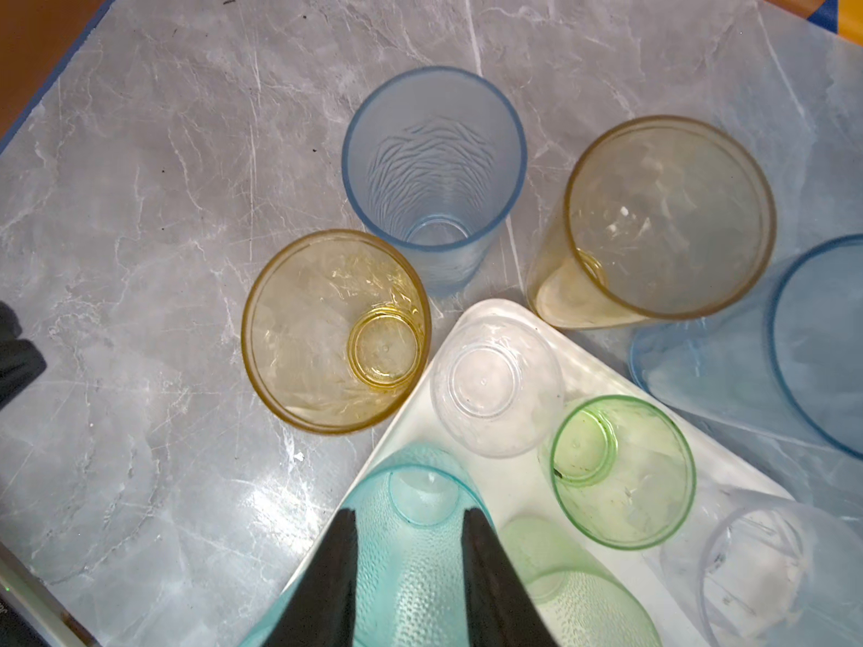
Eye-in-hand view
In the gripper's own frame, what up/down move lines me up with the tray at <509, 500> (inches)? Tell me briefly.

Move 5.7 inches down.

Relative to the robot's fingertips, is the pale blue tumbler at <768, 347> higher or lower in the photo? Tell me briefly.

In the photo, the pale blue tumbler at <768, 347> appears higher than the robot's fingertips.

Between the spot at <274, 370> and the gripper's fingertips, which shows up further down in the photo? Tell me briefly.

The gripper's fingertips are further down in the photo.

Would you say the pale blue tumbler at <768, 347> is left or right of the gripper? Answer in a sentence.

To center on the pale blue tumbler at <768, 347>, the arm must translate right.

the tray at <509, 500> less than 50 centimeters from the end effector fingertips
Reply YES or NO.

YES

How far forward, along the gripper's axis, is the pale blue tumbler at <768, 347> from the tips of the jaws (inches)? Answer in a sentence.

The forward distance from the fingertips along the tool axis to the pale blue tumbler at <768, 347> is 2.3 inches.

